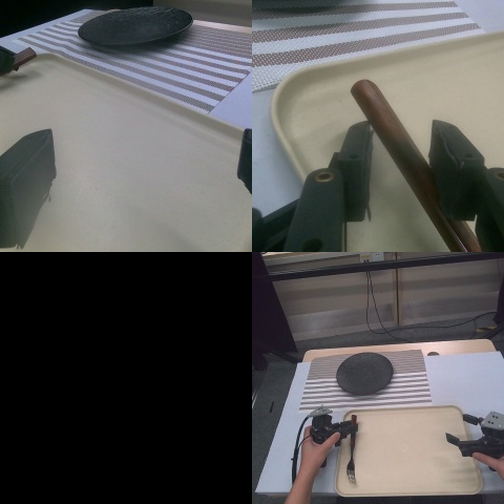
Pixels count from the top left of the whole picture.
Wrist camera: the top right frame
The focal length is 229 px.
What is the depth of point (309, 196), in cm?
6.0
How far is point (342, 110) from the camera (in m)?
0.14
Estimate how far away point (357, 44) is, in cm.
18.0
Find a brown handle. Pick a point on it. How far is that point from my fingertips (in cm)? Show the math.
Where the fingertips would meet: pixel (398, 141), depth ≈ 11.4 cm
Brown handle: pixel (393, 136), depth ≈ 8.9 cm
Forward = object depth - fingertip depth = 8.9 - 11.4 = -2.5 cm
Right of the fingertips ≈ -0.4 cm
Down from the fingertips ≈ -0.3 cm
Total distance = sqrt(forward^2 + right^2 + down^2) = sqrt((-2.5)^2 + (-0.4)^2 + (-0.3)^2) = 2.5 cm
